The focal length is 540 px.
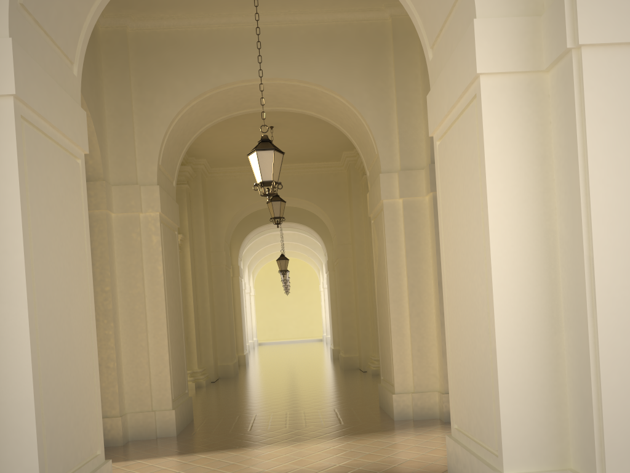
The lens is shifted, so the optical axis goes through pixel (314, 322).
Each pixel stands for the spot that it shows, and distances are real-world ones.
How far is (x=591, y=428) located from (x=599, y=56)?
2.69m

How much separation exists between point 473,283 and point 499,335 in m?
0.63

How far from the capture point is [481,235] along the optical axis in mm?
4430

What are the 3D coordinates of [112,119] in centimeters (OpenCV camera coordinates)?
(-317, -317, 844)

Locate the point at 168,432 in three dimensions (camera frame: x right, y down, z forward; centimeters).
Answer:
(-233, 175, 857)

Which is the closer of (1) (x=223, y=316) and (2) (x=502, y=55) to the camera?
(2) (x=502, y=55)

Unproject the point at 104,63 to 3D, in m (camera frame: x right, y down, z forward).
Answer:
(-3.30, -4.04, 8.43)

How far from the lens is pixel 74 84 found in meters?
5.31

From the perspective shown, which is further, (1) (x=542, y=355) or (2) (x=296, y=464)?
(2) (x=296, y=464)

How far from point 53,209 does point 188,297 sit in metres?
10.7

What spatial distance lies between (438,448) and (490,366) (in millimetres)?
2699

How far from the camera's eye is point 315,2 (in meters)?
8.31

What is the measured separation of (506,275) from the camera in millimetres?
4264

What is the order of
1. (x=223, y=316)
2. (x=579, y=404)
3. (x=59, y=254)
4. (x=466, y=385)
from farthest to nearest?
(x=223, y=316) → (x=466, y=385) → (x=59, y=254) → (x=579, y=404)

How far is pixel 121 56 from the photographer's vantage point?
845 cm

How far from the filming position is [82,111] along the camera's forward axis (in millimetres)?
5409

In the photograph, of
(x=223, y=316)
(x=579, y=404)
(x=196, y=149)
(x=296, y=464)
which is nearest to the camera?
(x=579, y=404)

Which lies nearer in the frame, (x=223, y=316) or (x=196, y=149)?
(x=196, y=149)

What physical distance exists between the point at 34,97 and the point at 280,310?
39.4 metres

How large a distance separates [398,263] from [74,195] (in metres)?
5.15

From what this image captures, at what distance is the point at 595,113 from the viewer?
3.88m

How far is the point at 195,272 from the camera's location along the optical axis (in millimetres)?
15848

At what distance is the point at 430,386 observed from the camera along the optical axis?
869 centimetres
